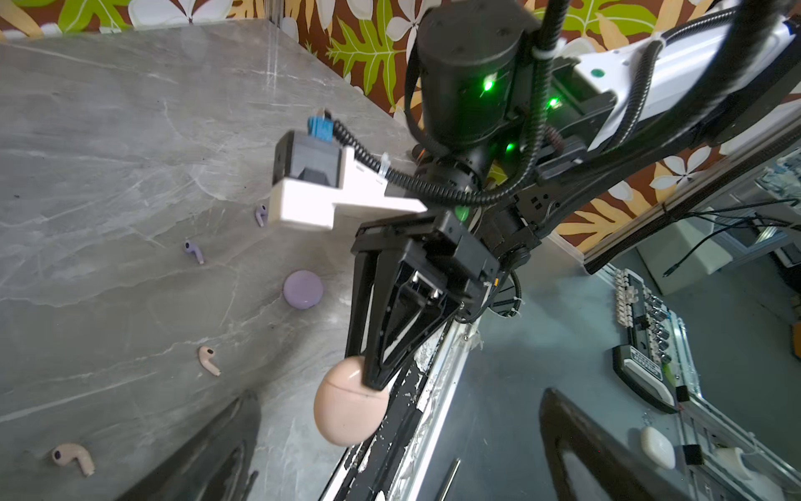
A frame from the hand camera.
If someone blew on the pink earbud seen at 205,361 from the side facing the middle of the photo, which way would it drift in the image, right or left?
left
If the left and right halves of the photo were swapped, would the lavender earbud seen at 195,250 end up in the right half?
yes
With y growing downward, would a filter keeping objects whose y is greater than the y of the lavender earbud seen at 195,250 keep the pink earbud seen at 205,361?
yes
